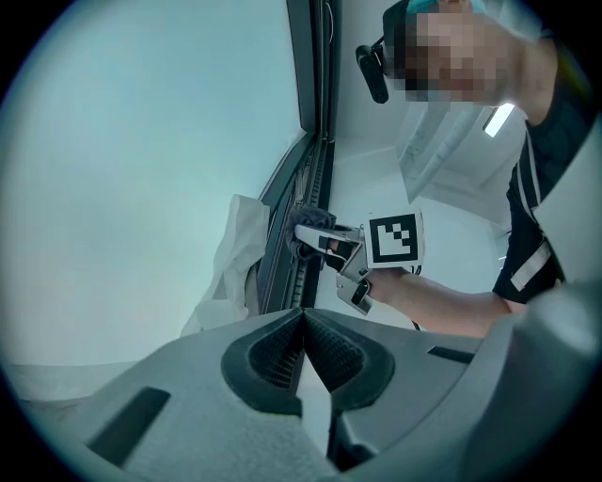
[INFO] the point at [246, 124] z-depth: 22cm
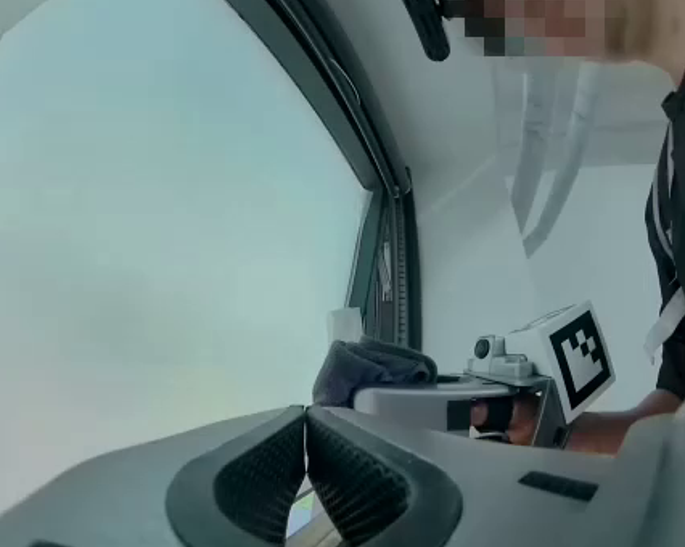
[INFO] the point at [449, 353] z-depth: 53cm
